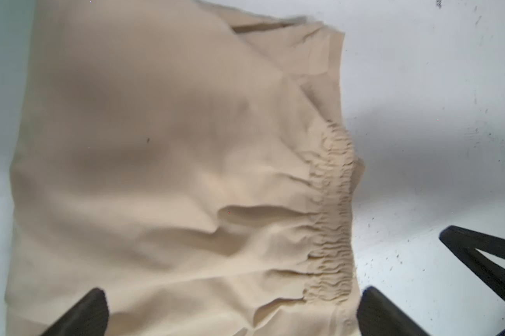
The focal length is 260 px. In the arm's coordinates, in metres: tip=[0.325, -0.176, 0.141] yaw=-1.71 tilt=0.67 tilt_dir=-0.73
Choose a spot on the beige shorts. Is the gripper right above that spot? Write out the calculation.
Beige shorts: at (175, 165)
Going straight down, the gripper lands at: (179, 247)
Offset right in the image ≈ -0.004 m
Offset up in the image ≈ 0.048 m
Image right, in the arm's axes = (cos(yaw), sin(yaw)) = (cos(-1.71), sin(-1.71)) = (-0.139, -0.990)
Image up, in the arm's axes = (-sin(yaw), cos(yaw)) = (0.990, -0.139)
Move = offset right · image right + offset up · image up = -0.004 · (-0.139, -0.990) + 0.048 · (0.990, -0.139) = (0.048, -0.003) m
Target = tip + move = (0.325, -0.176) + (0.048, -0.003) = (0.373, -0.179) m
Length of the move = √(0.048² + (-0.003)²) = 0.048 m
Lined up (within 0.02 m)? 0.048 ≥ 0.02, so no
